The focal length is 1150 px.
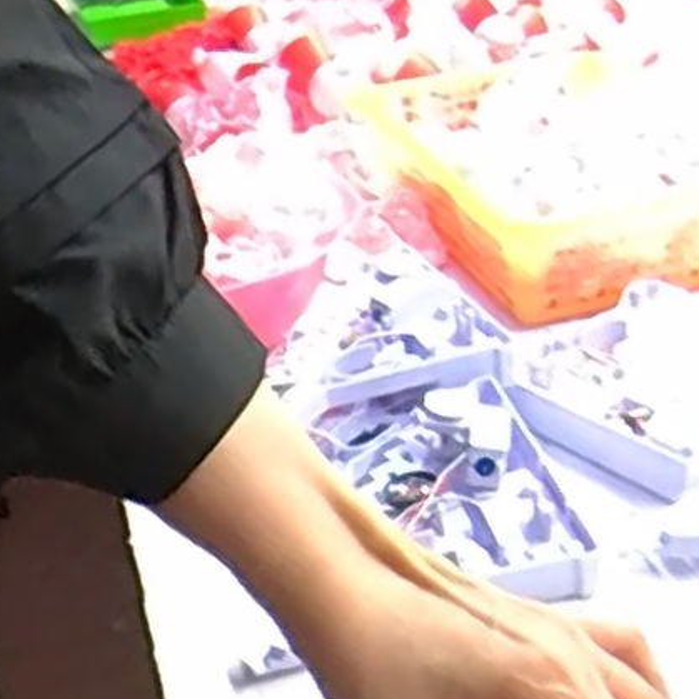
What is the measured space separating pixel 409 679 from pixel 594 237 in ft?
1.35

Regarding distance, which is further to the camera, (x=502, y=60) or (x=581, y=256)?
(x=502, y=60)

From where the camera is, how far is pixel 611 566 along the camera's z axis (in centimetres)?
53.0

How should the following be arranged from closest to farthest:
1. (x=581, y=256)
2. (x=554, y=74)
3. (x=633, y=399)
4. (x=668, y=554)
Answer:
(x=668, y=554) < (x=633, y=399) < (x=581, y=256) < (x=554, y=74)

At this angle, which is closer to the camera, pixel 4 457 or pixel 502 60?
pixel 4 457

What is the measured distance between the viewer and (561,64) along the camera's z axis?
101.5cm

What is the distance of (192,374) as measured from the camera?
362 mm

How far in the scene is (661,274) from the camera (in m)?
0.73

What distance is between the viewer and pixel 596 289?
0.73 metres

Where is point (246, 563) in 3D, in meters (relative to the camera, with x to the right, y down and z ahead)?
(-0.033, 0.068, 0.367)

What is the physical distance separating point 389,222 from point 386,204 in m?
0.01

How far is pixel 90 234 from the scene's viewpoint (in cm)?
35.2

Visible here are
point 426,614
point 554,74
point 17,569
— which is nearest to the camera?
point 426,614

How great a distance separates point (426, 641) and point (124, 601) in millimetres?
1377

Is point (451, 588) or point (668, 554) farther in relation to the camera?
point (668, 554)

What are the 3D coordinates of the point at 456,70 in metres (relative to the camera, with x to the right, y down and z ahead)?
(0.091, -0.235, 0.987)

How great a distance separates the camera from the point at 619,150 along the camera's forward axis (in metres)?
0.83

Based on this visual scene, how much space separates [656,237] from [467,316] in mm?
163

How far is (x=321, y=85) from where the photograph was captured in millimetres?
1017

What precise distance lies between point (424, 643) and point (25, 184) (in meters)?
0.18

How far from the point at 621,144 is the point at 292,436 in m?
0.53

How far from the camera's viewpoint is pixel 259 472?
362mm

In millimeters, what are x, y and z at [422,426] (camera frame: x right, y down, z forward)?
(37, 38, 571)
